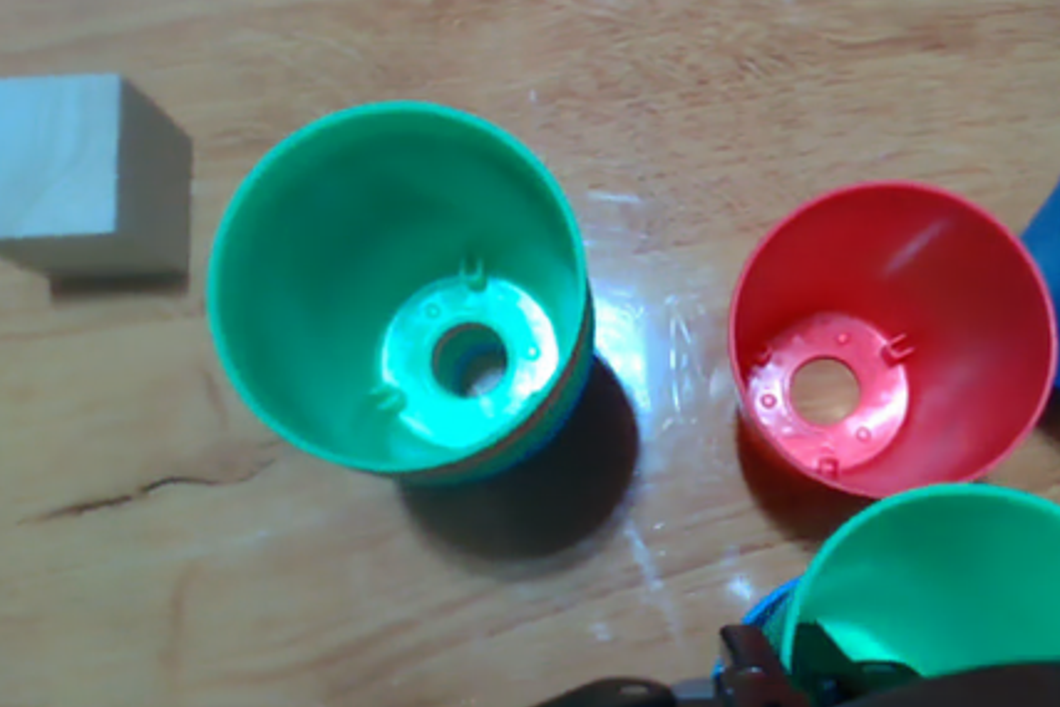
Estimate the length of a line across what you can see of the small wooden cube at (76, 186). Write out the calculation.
Physical span ≈ 6.4 cm
Endpoints: (76, 75), (76, 276)
Span in the image = 276 - 75 = 201 px
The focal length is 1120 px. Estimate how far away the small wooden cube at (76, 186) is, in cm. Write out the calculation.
Distance = focal length × physical span / span in the image = 1120 × 6.4 / 201 = 35.7 cm
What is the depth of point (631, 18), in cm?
37.7
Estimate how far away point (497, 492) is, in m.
0.36
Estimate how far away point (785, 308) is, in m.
0.34
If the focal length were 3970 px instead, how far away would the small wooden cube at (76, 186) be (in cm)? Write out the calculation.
Distance = focal length × physical span / span in the image = 3970 × 6.4 / 201 = 126.4 cm
